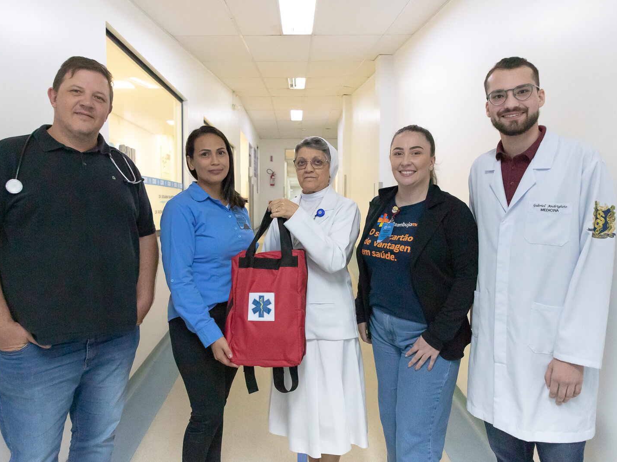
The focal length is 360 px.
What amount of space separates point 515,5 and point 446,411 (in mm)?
2112

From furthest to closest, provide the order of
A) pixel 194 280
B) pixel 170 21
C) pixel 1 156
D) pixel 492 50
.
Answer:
1. pixel 170 21
2. pixel 492 50
3. pixel 194 280
4. pixel 1 156

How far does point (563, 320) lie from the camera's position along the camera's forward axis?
3.66 feet

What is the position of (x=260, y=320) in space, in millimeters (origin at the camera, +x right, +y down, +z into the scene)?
(-167, 307, 1222)

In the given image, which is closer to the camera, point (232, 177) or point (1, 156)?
point (1, 156)

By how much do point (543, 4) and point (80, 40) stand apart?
7.87 feet

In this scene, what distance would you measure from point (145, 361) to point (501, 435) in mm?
2516

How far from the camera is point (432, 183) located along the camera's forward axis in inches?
57.4

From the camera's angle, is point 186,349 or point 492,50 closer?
point 186,349

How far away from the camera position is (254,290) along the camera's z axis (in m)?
1.23

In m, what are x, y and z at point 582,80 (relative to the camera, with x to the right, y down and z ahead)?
(1.09, -0.60, 1.46)

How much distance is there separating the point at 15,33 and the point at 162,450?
220cm

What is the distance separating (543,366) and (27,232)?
5.55 feet

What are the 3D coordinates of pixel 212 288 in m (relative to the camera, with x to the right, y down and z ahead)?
(-0.38, 0.23, 1.41)

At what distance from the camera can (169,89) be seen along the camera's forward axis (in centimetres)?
368

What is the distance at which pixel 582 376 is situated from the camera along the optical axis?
1124mm

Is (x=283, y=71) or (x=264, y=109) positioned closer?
(x=283, y=71)

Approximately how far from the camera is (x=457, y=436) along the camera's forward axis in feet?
7.20

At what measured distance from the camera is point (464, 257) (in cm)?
130

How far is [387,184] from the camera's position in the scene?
4.70 metres

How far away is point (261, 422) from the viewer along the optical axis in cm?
238

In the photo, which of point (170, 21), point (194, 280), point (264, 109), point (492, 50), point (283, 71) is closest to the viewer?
point (194, 280)

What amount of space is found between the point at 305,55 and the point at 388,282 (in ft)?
12.9
